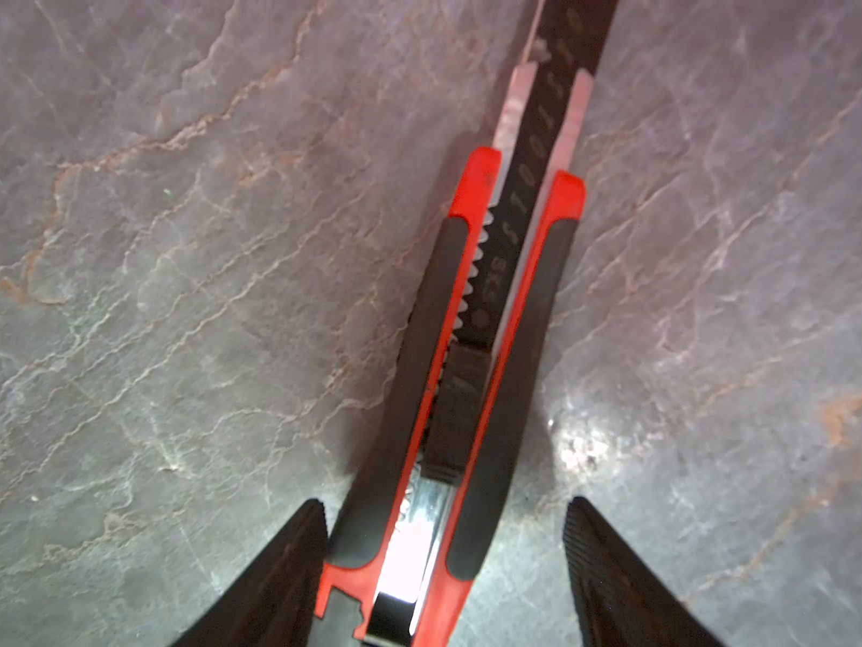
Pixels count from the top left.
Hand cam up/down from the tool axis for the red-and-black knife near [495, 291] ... up
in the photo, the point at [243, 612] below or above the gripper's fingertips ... below
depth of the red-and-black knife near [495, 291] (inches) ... 3
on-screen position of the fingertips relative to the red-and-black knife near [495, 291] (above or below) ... below
